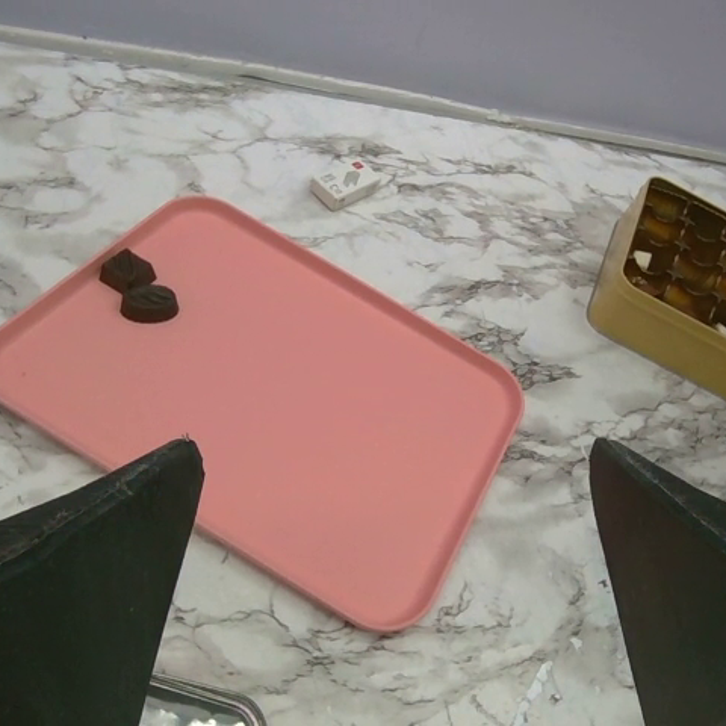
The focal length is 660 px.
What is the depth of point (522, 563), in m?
0.42
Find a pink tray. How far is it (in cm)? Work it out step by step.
Position in the image: (350, 416)
Edges: (67, 278), (470, 520)
Size in the image = sqrt((470 - 67)**2 + (520 - 278)**2) = 470 px
Real size ~ 30.9 cm
Depth = focal length * real size / size in the image = 660 * 30.9 / 470 = 43.4 cm
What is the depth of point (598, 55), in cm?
70.6
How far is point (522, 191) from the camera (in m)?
0.65
